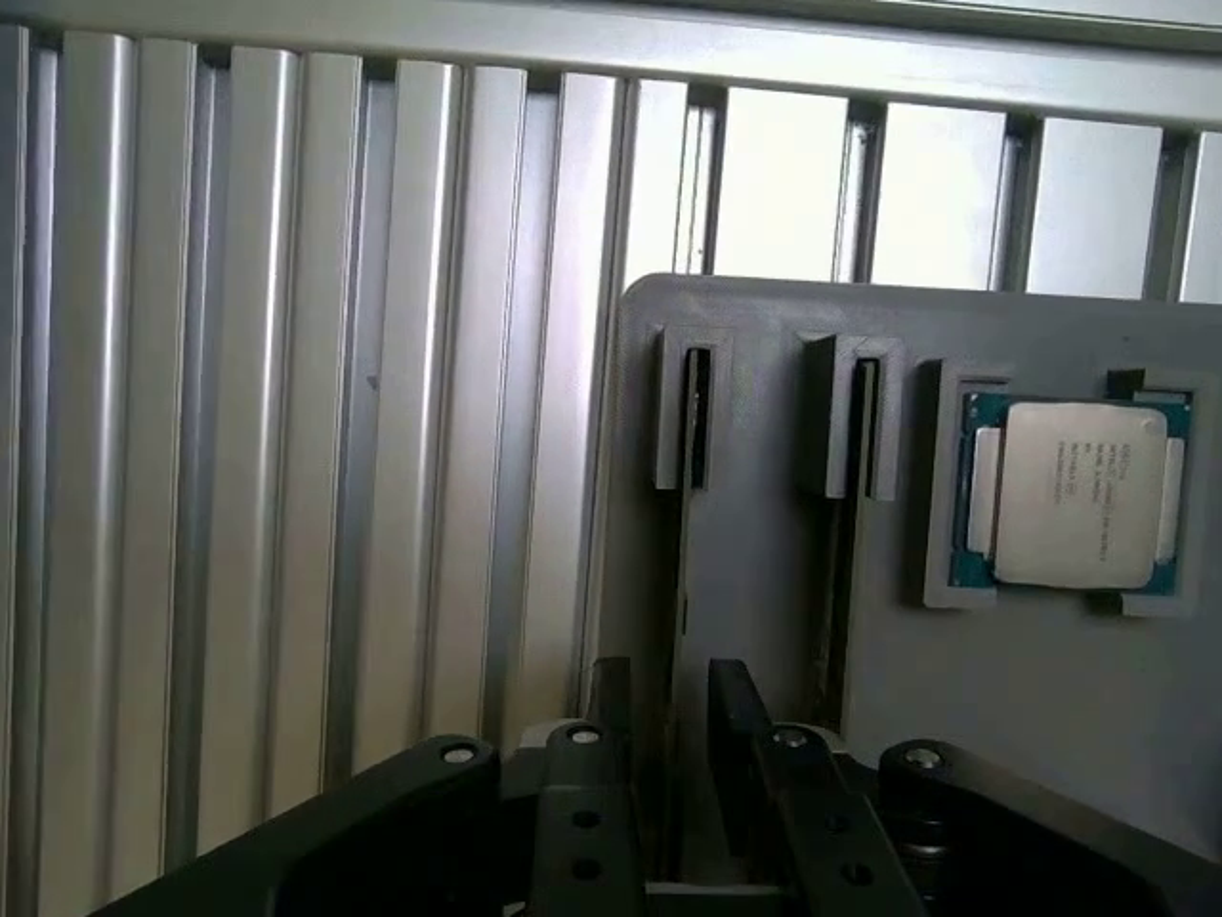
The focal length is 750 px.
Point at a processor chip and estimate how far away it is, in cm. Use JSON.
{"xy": [1079, 497], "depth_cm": 16.9}
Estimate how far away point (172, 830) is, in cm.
19.2
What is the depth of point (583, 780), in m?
0.10
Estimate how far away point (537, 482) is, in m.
0.19
